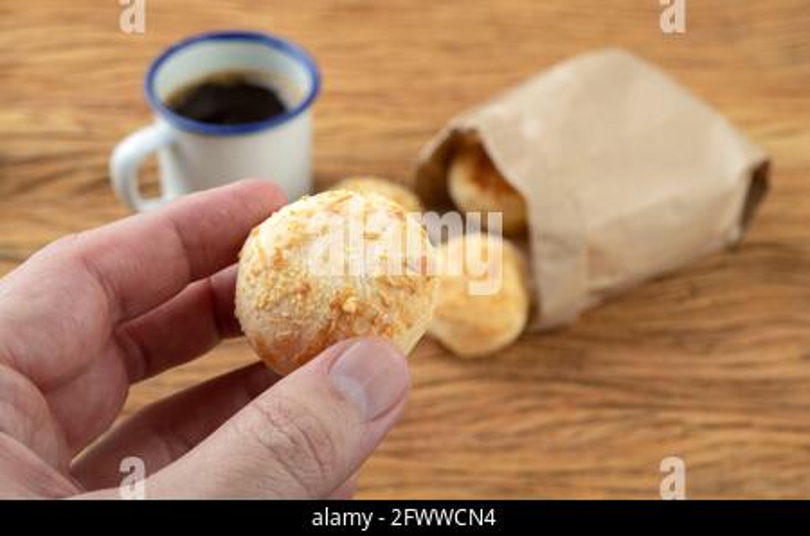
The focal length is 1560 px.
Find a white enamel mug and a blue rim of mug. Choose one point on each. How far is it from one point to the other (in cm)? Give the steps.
White enamel mug: at (218, 141), depth ≈ 63.8 cm
Blue rim of mug: at (243, 126), depth ≈ 63.5 cm
Offset in the image plane ≈ 1.2 cm
Depth offset = 63.8 − 63.5 = 0.3 cm
Distance = √(offset in the image plane² + depth offset²) = √(1.2² + 0.3²) = 1.2 cm
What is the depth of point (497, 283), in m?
0.633
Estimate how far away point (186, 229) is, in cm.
54.8
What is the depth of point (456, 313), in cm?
62.8
